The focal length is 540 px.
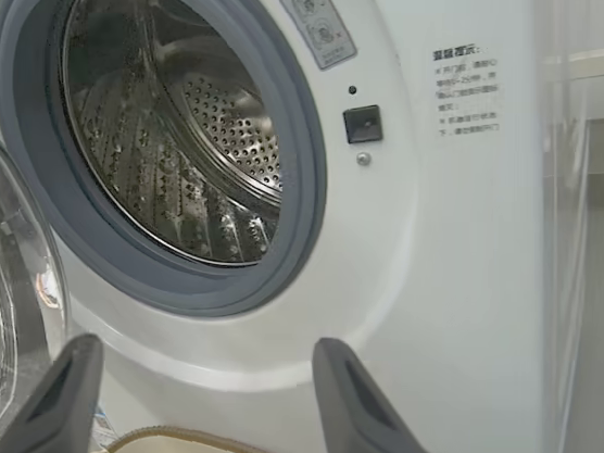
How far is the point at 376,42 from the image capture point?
1.010 ft

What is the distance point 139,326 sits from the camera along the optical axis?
540 millimetres

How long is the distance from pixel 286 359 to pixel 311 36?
0.885 ft

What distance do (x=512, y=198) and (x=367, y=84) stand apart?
0.10m

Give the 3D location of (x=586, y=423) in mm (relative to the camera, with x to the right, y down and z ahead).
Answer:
(310, 219, 654)

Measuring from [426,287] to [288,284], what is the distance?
0.12 meters

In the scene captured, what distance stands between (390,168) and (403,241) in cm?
4.8

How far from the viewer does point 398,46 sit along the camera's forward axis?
29.2cm

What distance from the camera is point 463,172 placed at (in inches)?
12.26

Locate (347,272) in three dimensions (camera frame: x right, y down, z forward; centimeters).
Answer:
(3.0, 3.3, 39.7)

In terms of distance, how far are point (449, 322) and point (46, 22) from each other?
0.38m

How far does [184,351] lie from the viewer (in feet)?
1.74

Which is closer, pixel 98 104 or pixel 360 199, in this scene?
pixel 360 199

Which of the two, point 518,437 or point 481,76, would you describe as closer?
point 481,76

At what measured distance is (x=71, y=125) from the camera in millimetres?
502

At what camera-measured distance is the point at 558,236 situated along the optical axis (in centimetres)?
35.2

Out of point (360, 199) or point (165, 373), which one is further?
point (165, 373)

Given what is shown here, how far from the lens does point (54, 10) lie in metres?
0.43

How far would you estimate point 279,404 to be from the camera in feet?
1.59

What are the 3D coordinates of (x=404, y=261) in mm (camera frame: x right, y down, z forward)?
(62, 22, 360)

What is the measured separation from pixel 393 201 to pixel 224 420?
12.32 inches

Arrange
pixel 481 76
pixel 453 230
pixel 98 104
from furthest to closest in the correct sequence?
pixel 98 104, pixel 453 230, pixel 481 76

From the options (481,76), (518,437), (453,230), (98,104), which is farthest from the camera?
(98,104)
